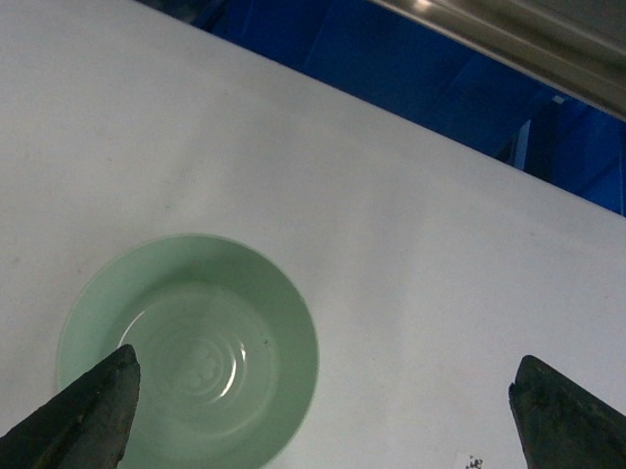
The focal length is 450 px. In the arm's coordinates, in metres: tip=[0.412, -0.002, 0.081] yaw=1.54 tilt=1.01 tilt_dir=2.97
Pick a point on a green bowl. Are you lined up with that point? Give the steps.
Green bowl: pixel (214, 319)
Going straight down, the gripper lands at: (240, 430)
Error right in the image ≈ -0.019 m
Error up in the image ≈ 0.059 m
Image right, in the arm's axes = (cos(yaw), sin(yaw)) = (cos(1.54), sin(1.54)) = (0.031, 1.000)
Image up, in the arm's axes = (-sin(yaw), cos(yaw)) = (-1.000, 0.031)
Move = error right · image right + error up · image up = -0.019 · (0.031, 1.000) + 0.059 · (-1.000, 0.031) = (-0.060, -0.017) m
Target = tip + move = (0.412, -0.002) + (-0.060, -0.017) = (0.352, -0.019) m
Length of the move = √((-0.060)² + (-0.017)²) = 0.062 m
Lined up (within 0.02 m)? 0.062 ≥ 0.02, so no
